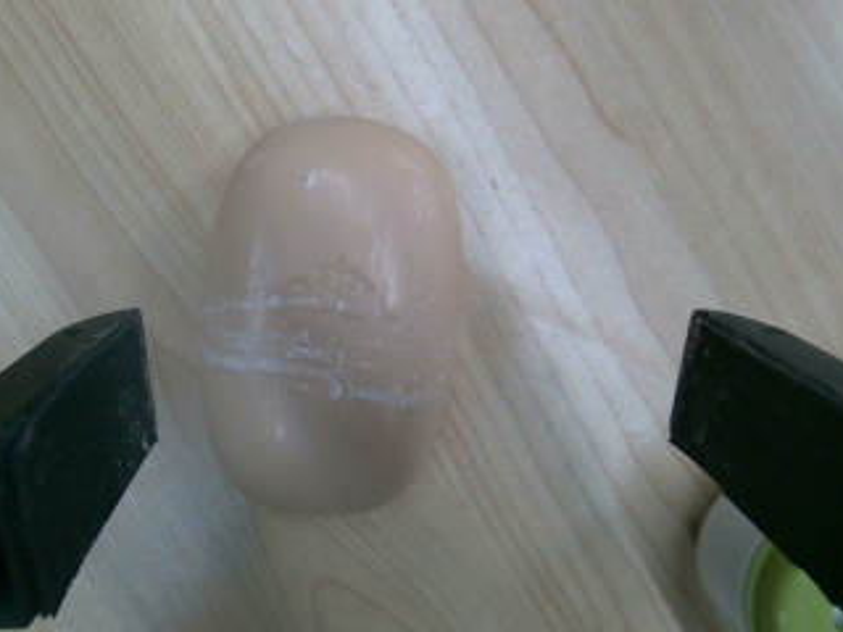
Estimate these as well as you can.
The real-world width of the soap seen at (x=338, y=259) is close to 0.06 m.
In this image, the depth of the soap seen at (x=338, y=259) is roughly 0.12 m.
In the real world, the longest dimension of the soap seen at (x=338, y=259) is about 0.09 m.
